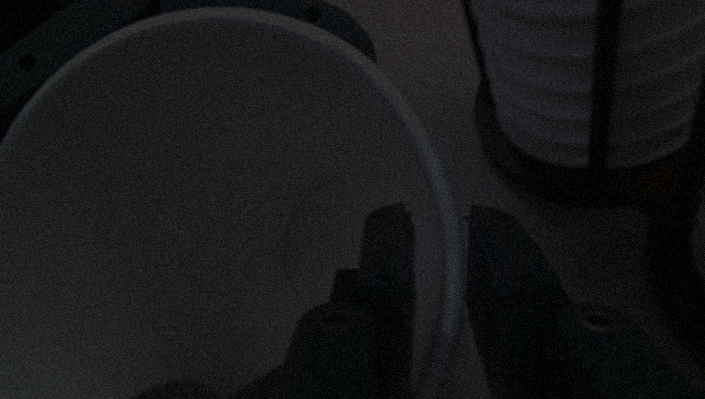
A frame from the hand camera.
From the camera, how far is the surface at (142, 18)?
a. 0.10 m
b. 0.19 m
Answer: a
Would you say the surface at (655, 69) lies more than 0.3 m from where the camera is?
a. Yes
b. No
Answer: b
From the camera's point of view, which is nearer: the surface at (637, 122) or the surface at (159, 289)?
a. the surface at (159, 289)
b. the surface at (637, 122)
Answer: a
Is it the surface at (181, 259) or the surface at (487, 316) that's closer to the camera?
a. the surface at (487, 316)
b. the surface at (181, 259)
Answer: a
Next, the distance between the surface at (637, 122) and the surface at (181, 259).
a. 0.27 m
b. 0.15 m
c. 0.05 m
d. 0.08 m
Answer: b
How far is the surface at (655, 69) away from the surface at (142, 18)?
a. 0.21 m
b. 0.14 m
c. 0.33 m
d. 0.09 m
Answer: b
